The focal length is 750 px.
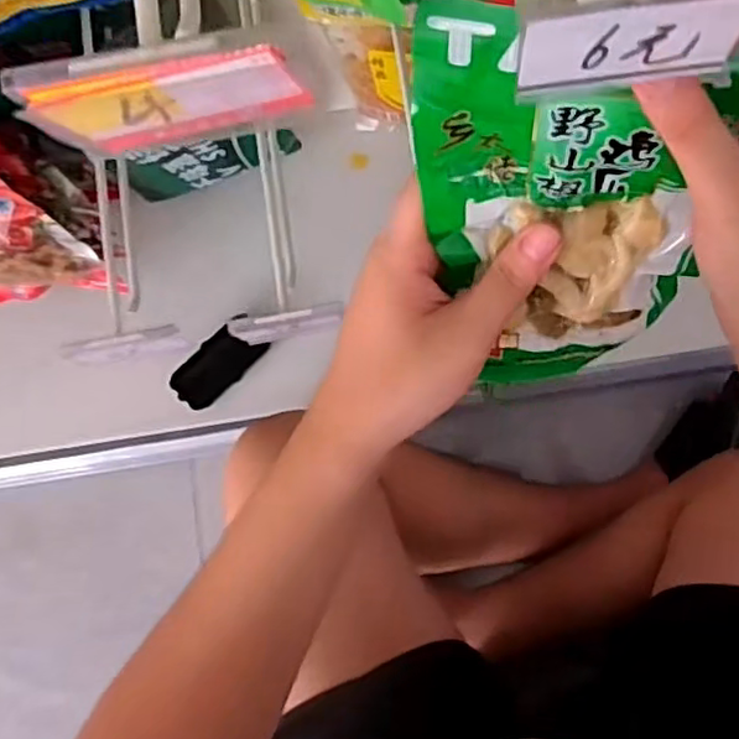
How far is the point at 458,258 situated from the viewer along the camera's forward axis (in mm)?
331

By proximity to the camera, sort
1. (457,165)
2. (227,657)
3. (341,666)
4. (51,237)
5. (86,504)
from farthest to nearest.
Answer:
(86,504) > (51,237) > (341,666) > (227,657) > (457,165)

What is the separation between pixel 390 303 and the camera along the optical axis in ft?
1.060

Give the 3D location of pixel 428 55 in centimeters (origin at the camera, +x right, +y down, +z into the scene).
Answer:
(2.5, -11.2, 26.9)

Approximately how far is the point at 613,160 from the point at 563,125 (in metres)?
0.027

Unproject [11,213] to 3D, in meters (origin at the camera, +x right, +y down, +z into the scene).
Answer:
(-0.290, -0.133, 0.719)

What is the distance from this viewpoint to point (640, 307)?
14.77 inches

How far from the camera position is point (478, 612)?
0.827 meters

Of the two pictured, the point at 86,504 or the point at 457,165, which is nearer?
the point at 457,165

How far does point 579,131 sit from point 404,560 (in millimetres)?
527

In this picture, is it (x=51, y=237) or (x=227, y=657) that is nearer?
(x=227, y=657)

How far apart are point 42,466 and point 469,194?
0.846 m

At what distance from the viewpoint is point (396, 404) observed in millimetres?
331

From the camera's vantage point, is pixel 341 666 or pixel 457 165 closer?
pixel 457 165

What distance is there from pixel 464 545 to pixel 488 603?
0.321 ft

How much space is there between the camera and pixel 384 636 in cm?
68.5

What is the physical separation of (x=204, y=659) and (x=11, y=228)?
19.78 inches

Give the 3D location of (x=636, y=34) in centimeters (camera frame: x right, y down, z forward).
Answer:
(8.2, -10.0, 21.3)

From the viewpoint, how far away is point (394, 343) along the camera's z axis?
326mm

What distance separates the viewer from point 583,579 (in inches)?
31.06

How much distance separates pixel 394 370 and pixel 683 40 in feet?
0.567

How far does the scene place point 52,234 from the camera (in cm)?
75.1

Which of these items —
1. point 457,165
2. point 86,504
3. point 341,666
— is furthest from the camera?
point 86,504
